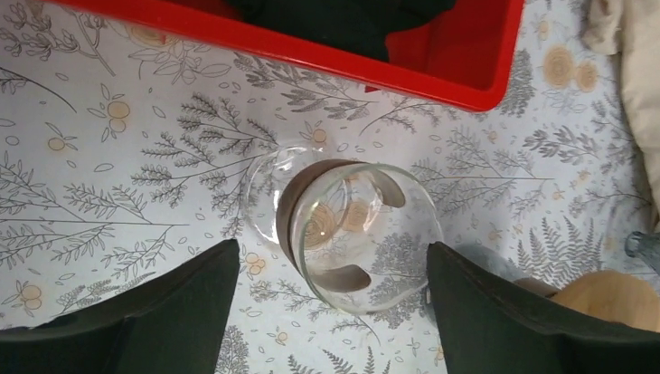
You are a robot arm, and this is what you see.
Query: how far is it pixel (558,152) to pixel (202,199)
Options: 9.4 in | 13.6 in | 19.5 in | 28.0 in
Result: 13.6 in
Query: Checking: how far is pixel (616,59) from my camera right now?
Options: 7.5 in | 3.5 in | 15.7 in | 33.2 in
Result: 15.7 in
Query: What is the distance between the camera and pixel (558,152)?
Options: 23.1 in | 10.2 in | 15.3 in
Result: 15.3 in
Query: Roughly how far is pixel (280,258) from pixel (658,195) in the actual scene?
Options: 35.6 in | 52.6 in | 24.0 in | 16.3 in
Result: 16.3 in
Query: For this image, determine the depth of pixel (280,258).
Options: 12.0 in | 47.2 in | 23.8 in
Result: 12.0 in
